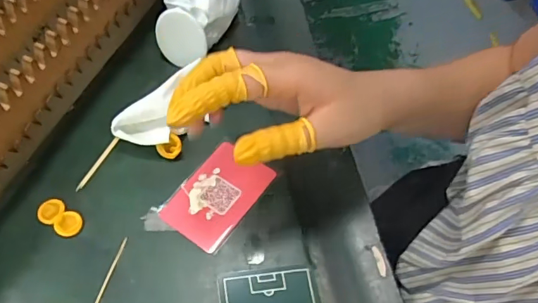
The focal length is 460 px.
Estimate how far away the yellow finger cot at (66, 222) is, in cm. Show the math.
Edges: (53, 223), (83, 223)
True span ≈ 2.3 cm
Apparent span = 83 - 53 = 30 px
Depth = focal length · true span / apparent span = 460 · 2.3 / 30 = 35.3 cm
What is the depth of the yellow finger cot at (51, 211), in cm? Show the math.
Edges: (61, 199), (41, 222)
True span ≈ 2.4 cm
Apparent span = √((61 - 41)² + (222 - 199)²) = 30 px
Depth = focal length · true span / apparent span = 460 · 2.4 / 30 = 36.8 cm
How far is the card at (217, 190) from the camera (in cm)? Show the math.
Edges: (264, 164), (197, 246)
True span ≈ 8.3 cm
Apparent span = √((264 - 197)² + (246 - 164)²) = 106 px
Depth = focal length · true span / apparent span = 460 · 8.3 / 106 = 36.0 cm
